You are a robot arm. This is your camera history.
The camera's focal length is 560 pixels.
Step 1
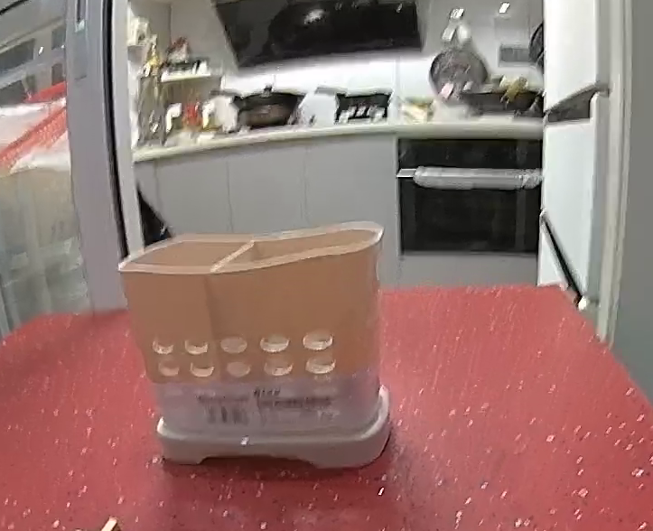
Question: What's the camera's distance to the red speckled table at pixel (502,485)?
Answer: It's roughly 0.275 m from the lens.

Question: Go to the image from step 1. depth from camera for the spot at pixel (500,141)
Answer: I'd say 1.897 m.

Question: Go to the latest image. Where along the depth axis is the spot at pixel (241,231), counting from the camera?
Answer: 2.273 m.

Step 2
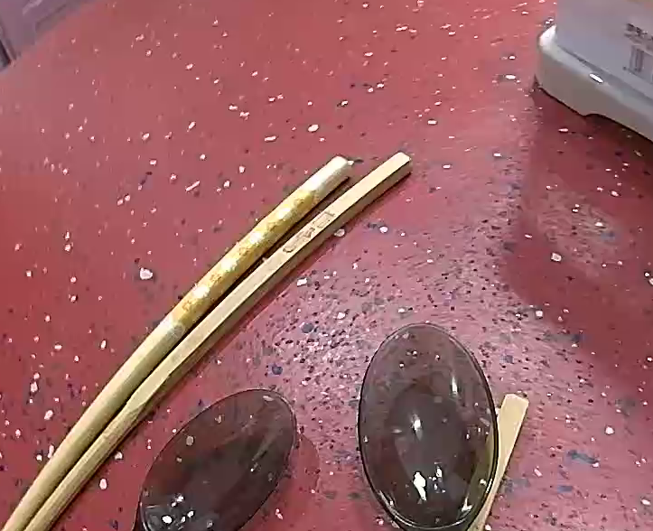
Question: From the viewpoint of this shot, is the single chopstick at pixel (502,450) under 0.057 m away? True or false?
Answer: false

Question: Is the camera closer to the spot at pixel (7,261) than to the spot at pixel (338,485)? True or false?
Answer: false

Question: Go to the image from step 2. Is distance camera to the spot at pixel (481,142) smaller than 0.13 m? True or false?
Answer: false

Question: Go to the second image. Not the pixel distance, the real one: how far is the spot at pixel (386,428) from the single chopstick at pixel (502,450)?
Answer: Roughly 0.029 m.

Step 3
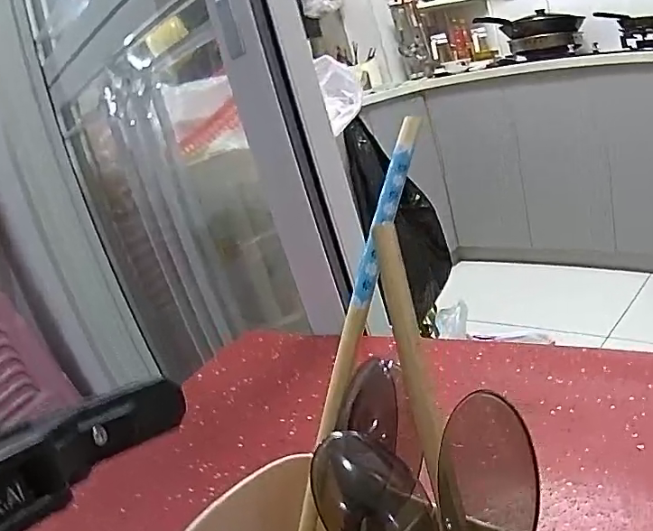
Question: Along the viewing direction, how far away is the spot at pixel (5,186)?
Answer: It's about 1.248 m away.

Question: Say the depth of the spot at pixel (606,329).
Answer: Looks like 1.466 m.

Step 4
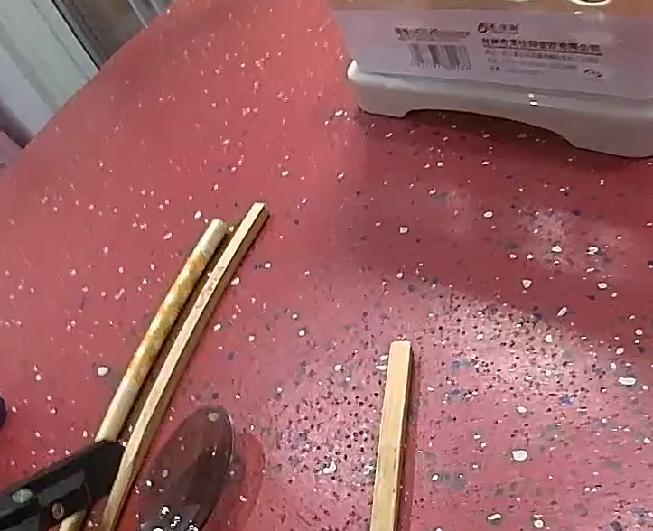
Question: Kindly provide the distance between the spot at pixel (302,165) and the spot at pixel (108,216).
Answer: That's roughly 0.127 m.

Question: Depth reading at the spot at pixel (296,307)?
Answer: Somewhere near 0.197 m.

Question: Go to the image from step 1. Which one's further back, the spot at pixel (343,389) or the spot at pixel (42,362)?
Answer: The spot at pixel (42,362) is more distant.

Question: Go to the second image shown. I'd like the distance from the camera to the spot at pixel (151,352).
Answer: That's 0.162 m.

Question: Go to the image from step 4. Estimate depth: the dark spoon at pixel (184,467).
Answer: I'd estimate 0.159 m.

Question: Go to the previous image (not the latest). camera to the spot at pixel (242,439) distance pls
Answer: Roughly 0.484 m from the viewpoint.

